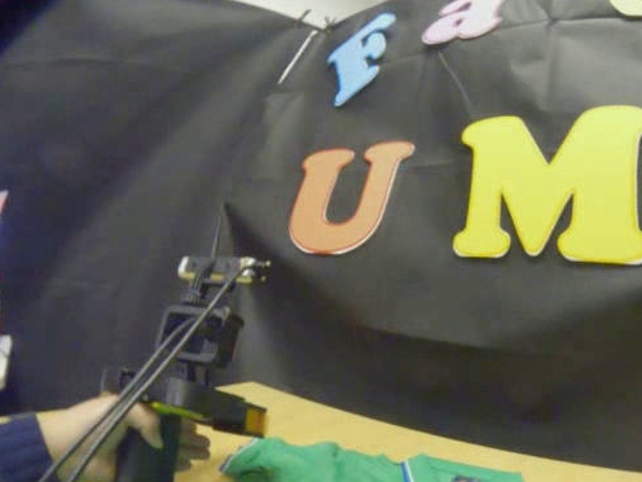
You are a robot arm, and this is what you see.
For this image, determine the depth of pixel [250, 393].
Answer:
Roughly 891 mm from the viewpoint.
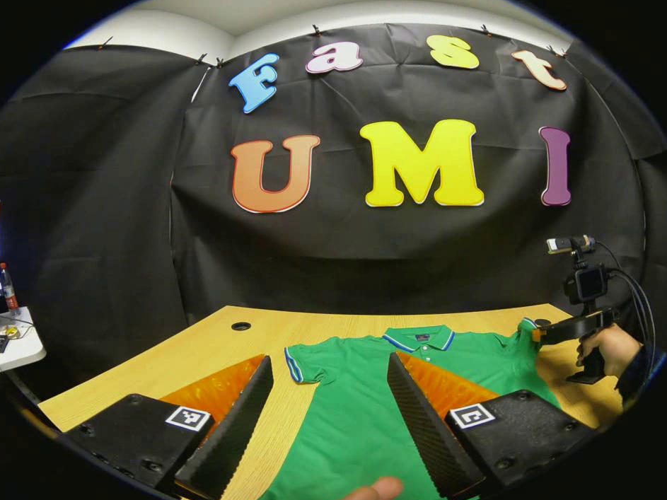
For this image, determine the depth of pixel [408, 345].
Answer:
Roughly 389 mm from the viewpoint.
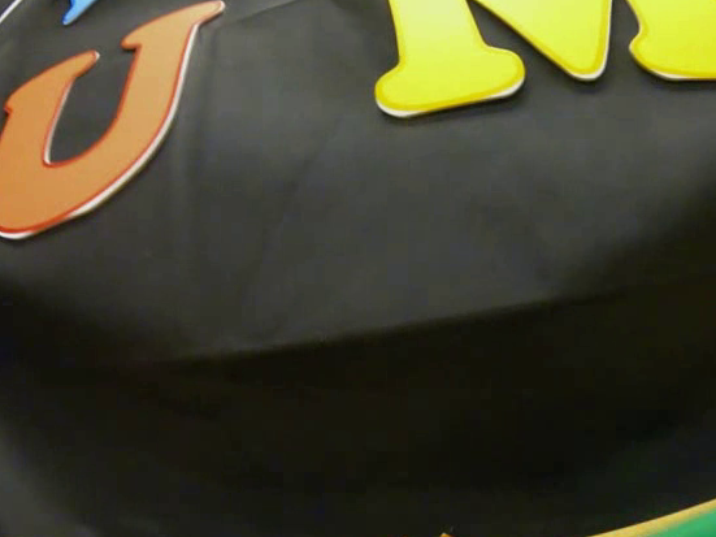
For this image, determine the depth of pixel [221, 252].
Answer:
Roughly 252 mm from the viewpoint.
